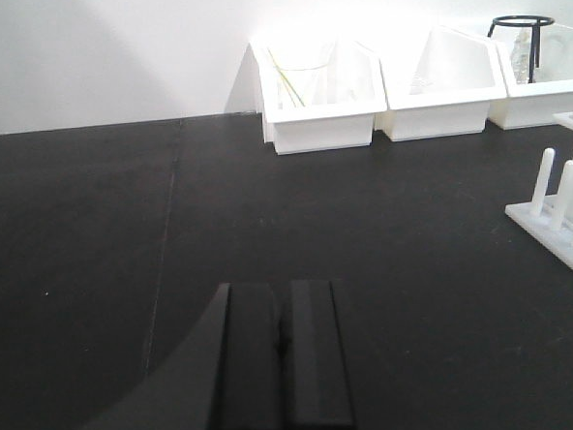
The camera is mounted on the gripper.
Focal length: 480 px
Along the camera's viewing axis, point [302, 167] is 0.602 metres out.
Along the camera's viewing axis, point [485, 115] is 0.650 metres out.
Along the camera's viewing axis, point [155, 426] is 0.065 metres out.
